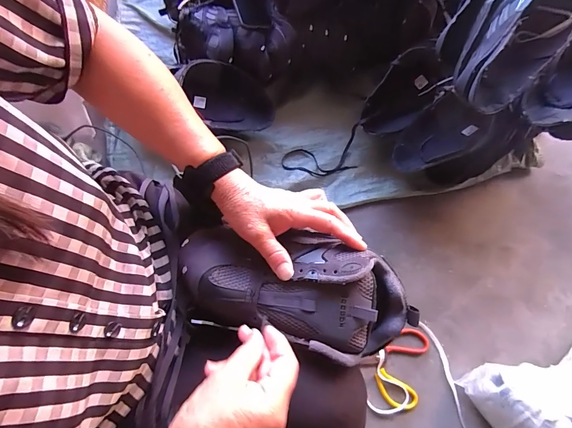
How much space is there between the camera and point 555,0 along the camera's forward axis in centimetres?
58.8

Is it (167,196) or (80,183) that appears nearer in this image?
(80,183)

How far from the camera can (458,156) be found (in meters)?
0.690

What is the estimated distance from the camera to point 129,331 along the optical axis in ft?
0.899

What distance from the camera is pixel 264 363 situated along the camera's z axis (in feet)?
0.970

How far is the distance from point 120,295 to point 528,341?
0.870 meters

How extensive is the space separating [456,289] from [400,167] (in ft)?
1.048

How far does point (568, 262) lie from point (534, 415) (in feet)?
1.401

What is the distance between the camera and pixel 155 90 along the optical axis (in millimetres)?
310

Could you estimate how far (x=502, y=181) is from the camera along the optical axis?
84.8cm

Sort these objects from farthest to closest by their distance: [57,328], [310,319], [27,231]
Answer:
[310,319], [57,328], [27,231]

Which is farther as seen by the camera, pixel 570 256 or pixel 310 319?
pixel 570 256

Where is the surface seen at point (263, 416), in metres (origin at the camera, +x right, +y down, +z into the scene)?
(-0.017, 0.150, 0.241)

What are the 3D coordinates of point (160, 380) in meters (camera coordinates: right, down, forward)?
(-0.129, 0.170, 0.335)

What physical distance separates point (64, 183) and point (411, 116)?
75.2cm

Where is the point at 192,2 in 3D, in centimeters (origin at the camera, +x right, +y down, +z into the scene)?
(-22.5, -50.9, 78.5)

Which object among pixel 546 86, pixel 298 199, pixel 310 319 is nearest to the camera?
pixel 310 319

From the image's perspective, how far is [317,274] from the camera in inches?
12.99

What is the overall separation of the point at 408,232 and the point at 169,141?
65.4 cm

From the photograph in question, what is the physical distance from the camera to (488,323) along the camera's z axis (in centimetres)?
75.7

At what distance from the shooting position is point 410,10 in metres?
0.770

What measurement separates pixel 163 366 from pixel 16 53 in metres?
0.299

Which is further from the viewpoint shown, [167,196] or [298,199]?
[167,196]
